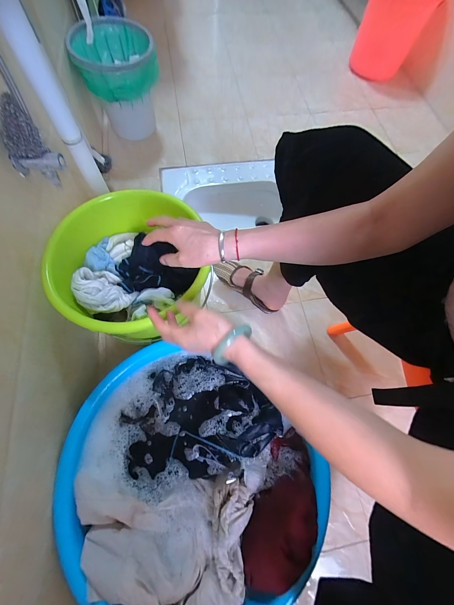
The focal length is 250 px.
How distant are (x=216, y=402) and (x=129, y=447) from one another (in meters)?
0.189

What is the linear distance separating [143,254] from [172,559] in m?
0.558

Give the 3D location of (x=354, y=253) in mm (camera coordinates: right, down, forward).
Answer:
(178, -69, 347)

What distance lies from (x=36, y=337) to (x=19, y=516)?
27.1 centimetres

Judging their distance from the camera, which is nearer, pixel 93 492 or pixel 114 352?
pixel 93 492

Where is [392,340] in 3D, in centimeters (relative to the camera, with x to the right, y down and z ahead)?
(33.6, 7.8, 50.4)

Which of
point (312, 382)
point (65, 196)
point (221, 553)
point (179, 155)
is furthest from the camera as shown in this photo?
point (179, 155)

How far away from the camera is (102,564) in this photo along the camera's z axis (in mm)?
405

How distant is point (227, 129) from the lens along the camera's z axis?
113.3 centimetres

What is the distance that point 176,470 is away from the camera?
48.5 cm

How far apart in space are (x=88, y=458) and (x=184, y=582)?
0.854 ft

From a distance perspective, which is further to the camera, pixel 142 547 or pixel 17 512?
pixel 142 547

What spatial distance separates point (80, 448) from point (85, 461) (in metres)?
0.025

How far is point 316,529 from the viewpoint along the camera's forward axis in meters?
0.413

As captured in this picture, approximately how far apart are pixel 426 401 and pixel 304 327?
384 millimetres

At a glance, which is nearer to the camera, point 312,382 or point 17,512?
point 312,382

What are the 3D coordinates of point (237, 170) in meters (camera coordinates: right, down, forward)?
(0.041, -0.533, 1.004)

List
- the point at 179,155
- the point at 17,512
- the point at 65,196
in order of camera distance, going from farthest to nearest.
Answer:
the point at 179,155
the point at 65,196
the point at 17,512

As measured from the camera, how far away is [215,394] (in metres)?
0.537

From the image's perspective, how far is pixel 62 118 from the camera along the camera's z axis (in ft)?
1.832

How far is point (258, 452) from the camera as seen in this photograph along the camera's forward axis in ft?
1.638

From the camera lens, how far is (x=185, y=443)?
504mm

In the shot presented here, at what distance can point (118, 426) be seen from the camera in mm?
502
